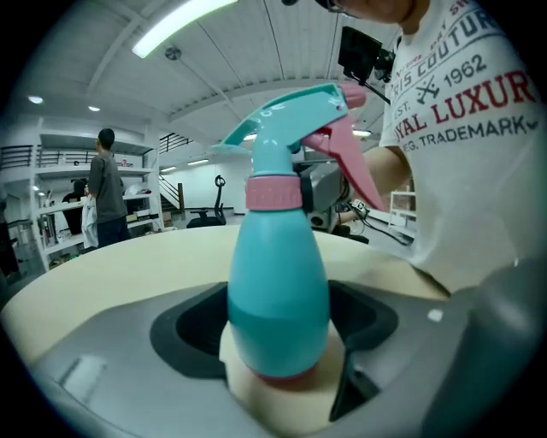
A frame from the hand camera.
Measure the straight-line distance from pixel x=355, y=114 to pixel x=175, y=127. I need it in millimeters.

4379 mm

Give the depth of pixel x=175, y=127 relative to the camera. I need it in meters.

2.289 m

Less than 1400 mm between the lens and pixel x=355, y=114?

no

